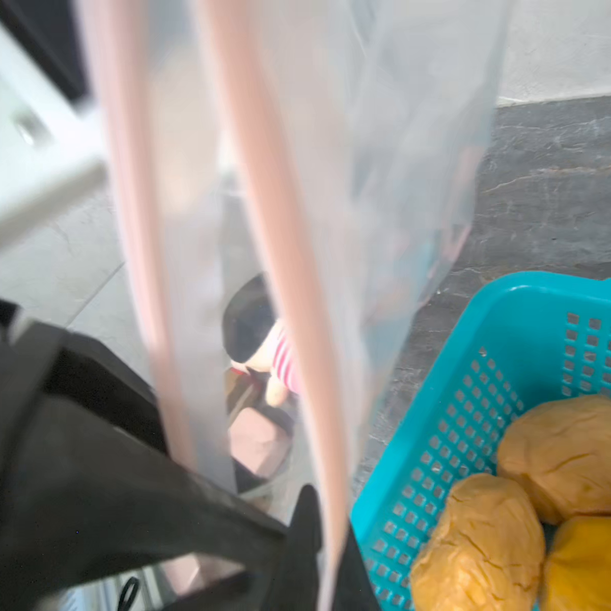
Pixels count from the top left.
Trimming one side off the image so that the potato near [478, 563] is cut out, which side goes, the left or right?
right
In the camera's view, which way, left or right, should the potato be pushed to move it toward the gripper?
left
